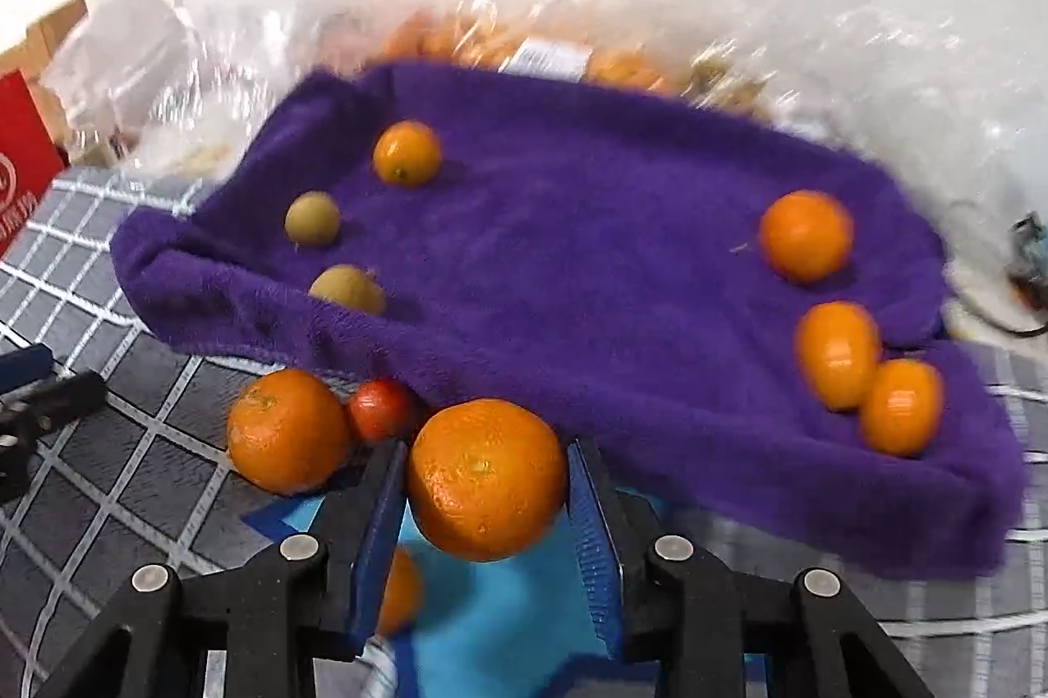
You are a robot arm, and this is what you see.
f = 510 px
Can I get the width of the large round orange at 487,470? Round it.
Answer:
0.03m.
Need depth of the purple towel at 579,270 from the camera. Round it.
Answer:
0.21m.
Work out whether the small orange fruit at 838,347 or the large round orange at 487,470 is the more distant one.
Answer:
The small orange fruit.
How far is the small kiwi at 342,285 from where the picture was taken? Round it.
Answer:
0.17m.
